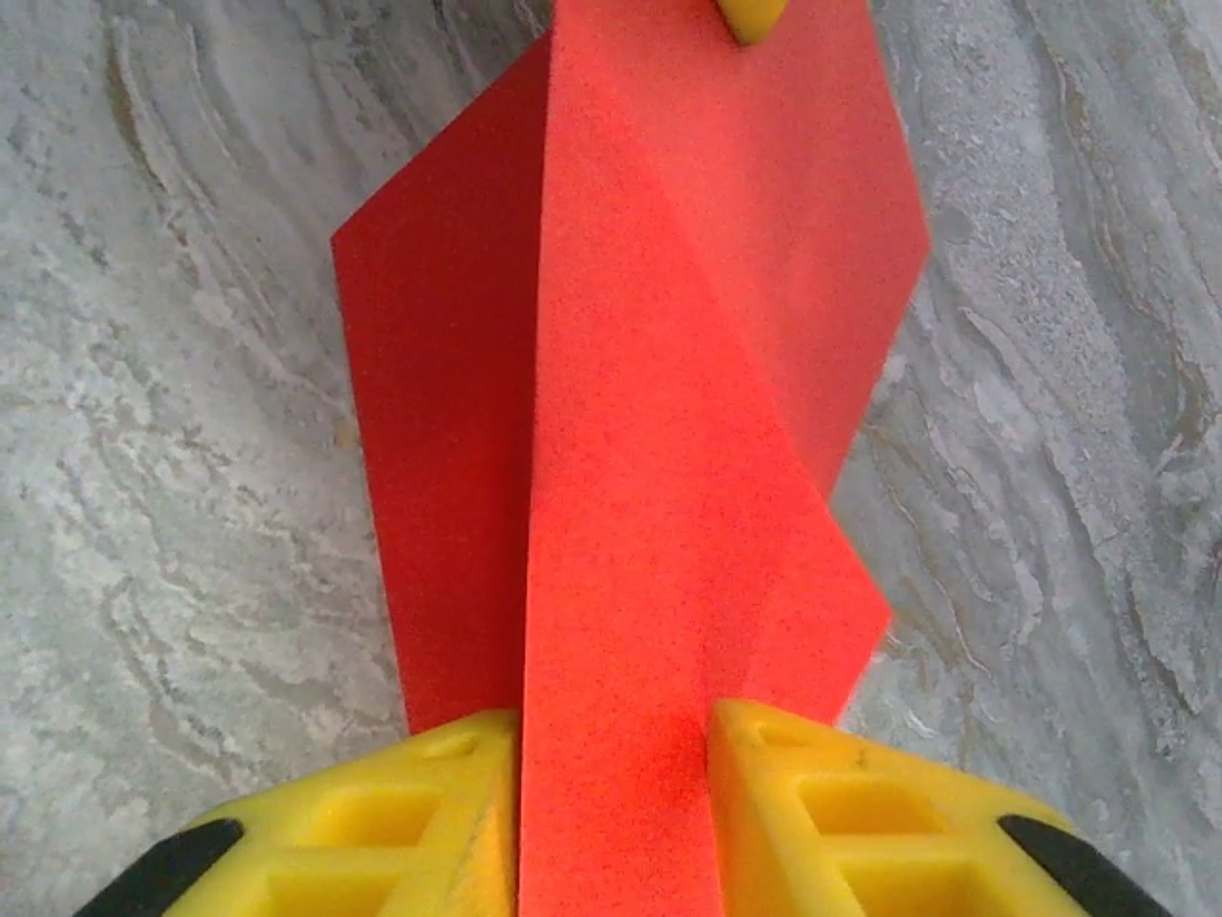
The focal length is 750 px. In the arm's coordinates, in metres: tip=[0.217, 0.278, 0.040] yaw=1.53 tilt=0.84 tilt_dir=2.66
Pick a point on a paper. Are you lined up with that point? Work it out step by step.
Paper: pixel (669, 383)
Spot straight below the gripper: (622, 741)
Gap right in the image ≈ 0.006 m
Gap up in the image ≈ 0.048 m
Image right, in the arm's axes = (cos(yaw), sin(yaw)) = (cos(1.53), sin(1.53)) = (0.041, 0.999)
Image up, in the arm's axes = (-sin(yaw), cos(yaw)) = (-0.999, 0.041)
Move = gap right · image right + gap up · image up = 0.006 · (0.041, 0.999) + 0.048 · (-0.999, 0.041) = (-0.048, 0.008) m
Target = tip + move = (0.217, 0.278) + (-0.048, 0.008) = (0.169, 0.286) m
Length of the move = √((-0.048)² + 0.008²) = 0.049 m
Lined up (within 0.02 m)? 0.049 ≥ 0.02, so no
